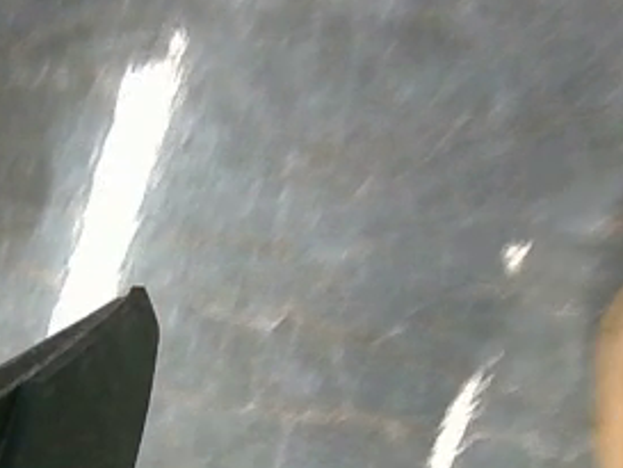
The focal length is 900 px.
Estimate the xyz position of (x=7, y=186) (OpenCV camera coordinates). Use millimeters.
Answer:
(-127, -21, 391)

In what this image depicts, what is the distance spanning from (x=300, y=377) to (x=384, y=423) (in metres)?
0.04

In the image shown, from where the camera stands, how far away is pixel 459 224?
35.8 centimetres

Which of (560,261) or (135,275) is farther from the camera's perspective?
(135,275)

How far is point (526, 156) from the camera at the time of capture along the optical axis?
13.77 inches

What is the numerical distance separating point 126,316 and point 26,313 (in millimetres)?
273

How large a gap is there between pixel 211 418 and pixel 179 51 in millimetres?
155

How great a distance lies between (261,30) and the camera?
362 mm

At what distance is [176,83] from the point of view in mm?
372

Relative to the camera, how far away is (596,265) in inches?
13.81

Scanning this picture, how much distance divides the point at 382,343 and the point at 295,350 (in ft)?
0.12

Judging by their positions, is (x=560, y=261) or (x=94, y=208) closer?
(x=560, y=261)

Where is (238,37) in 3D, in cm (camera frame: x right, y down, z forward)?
(-2.9, -8.0, 36.4)

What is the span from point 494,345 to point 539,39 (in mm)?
125

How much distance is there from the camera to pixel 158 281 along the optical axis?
385mm

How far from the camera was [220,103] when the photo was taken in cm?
37.0

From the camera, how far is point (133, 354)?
0.475 ft

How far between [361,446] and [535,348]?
84 millimetres

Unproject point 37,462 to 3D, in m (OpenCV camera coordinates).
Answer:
(-0.032, 0.027, 0.109)

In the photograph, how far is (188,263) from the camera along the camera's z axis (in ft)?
1.25
